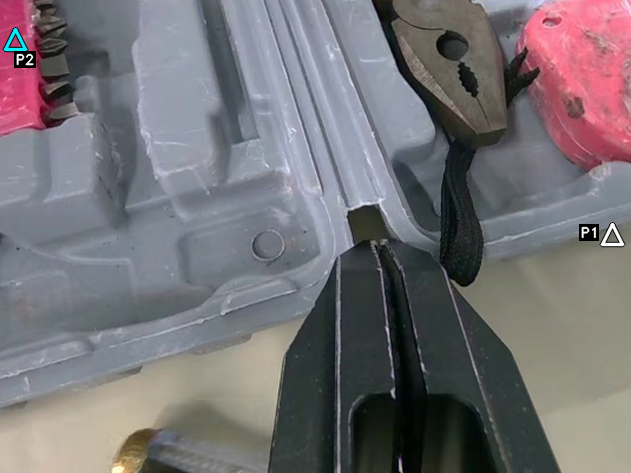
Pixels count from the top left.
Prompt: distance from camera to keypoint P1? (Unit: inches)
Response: 4.8

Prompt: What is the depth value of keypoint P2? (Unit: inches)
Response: 4.9

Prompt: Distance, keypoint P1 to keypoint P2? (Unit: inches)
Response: 6.7

